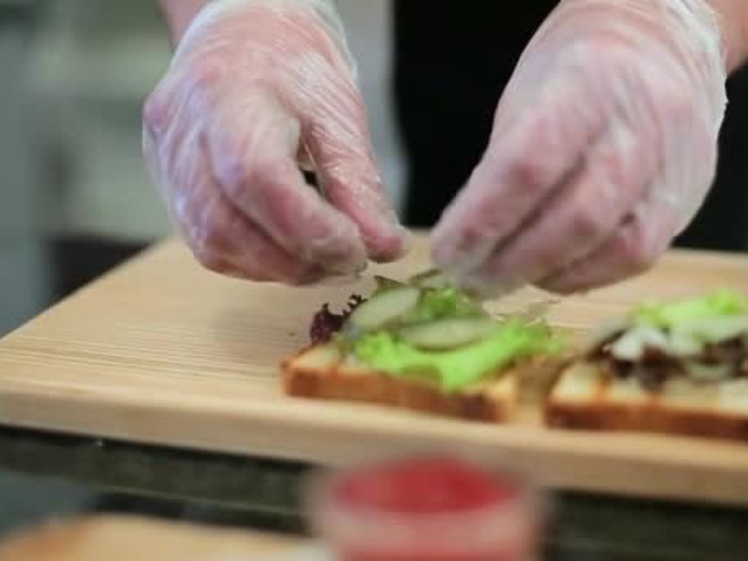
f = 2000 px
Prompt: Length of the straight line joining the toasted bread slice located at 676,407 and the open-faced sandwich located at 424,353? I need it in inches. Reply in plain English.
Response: 4.4 in

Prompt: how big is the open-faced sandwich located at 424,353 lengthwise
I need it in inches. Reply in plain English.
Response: Around 4.5 in long.

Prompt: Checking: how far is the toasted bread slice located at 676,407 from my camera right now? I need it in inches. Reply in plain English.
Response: Approximately 31.5 in.

